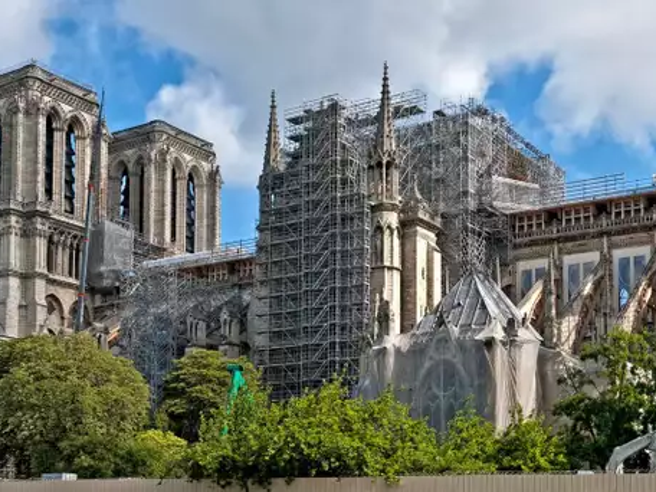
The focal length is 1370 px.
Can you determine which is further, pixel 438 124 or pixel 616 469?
pixel 438 124

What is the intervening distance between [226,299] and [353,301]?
1604 centimetres

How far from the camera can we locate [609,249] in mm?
62979

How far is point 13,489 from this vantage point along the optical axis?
3728 centimetres

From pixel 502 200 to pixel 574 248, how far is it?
4681mm

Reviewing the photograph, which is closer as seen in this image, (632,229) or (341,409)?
(341,409)

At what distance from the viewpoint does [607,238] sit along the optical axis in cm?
6326

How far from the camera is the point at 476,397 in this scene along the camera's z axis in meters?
46.0

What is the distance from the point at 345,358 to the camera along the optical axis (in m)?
59.9

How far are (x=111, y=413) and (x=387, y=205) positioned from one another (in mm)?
14717

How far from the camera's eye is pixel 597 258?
6344 centimetres

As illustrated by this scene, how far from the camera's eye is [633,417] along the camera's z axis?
3568 centimetres

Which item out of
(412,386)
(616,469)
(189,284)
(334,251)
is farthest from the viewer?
(189,284)

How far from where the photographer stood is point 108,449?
49357 mm

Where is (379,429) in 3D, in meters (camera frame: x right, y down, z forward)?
(1.36, 4.88, 36.34)

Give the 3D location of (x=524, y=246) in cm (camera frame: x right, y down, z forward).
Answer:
(939, 3, 6546)

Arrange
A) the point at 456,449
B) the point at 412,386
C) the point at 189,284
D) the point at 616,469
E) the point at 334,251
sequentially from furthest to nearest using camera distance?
the point at 189,284 > the point at 334,251 > the point at 412,386 > the point at 456,449 > the point at 616,469

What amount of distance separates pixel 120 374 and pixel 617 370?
2643 centimetres

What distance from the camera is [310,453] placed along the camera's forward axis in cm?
3262

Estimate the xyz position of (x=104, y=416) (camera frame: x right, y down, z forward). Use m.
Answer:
(-8.70, 6.63, 53.03)

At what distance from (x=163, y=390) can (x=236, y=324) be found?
16.5 feet

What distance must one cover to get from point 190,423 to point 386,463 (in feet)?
111
